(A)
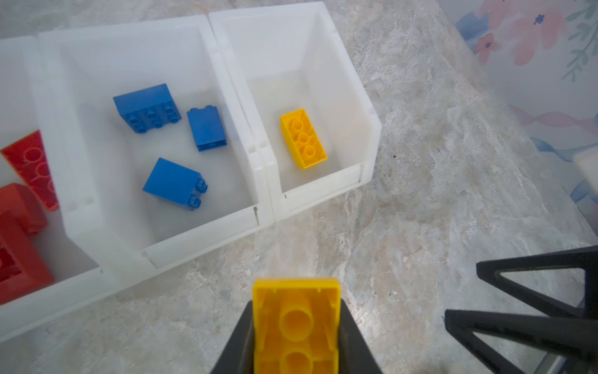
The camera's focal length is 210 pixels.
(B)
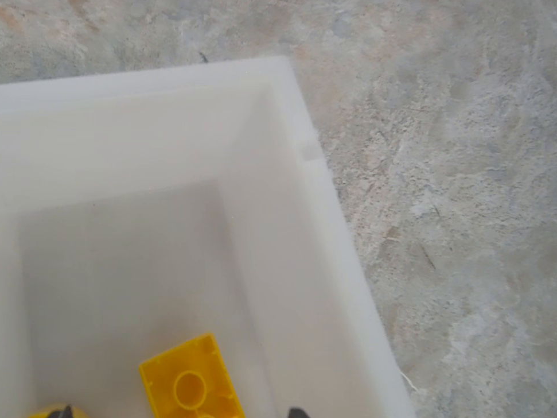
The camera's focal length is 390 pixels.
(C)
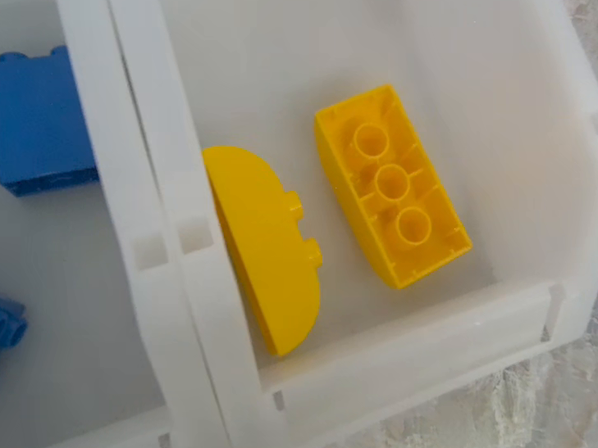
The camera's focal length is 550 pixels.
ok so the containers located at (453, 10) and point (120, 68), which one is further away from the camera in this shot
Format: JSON {"result": "containers located at (453, 10)"}
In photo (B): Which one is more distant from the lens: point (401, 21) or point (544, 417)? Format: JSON {"result": "point (401, 21)"}
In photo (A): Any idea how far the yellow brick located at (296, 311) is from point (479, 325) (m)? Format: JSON {"result_m": 0.131}
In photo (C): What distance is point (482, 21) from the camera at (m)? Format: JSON {"result_m": 0.176}
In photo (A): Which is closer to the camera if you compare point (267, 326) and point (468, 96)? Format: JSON {"result": "point (267, 326)"}
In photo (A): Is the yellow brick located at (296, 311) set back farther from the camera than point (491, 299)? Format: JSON {"result": false}
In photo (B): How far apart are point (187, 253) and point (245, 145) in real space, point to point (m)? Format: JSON {"result_m": 0.059}
